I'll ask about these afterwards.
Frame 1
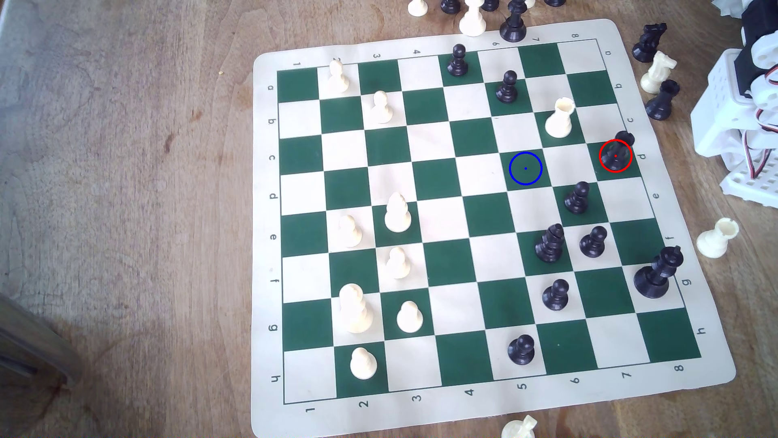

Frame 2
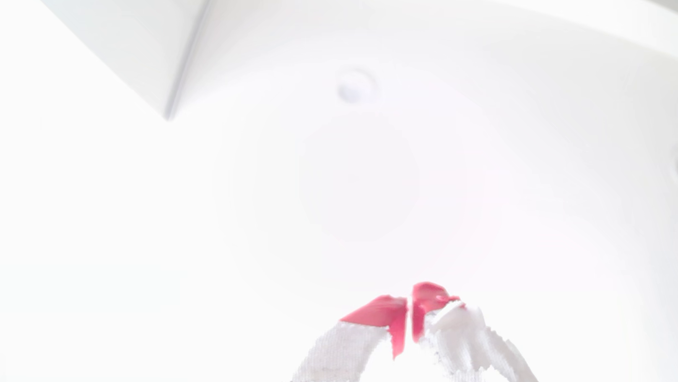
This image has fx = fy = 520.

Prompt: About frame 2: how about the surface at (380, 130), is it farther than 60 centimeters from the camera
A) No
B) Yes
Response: A)

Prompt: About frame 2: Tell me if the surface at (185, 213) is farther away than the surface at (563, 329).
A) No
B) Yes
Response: B)

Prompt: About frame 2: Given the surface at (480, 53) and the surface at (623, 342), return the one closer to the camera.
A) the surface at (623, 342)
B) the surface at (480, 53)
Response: A)

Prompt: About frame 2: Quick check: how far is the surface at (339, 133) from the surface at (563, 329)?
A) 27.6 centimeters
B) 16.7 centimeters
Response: B)

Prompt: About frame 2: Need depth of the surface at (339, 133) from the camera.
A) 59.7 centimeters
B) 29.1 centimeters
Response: B)

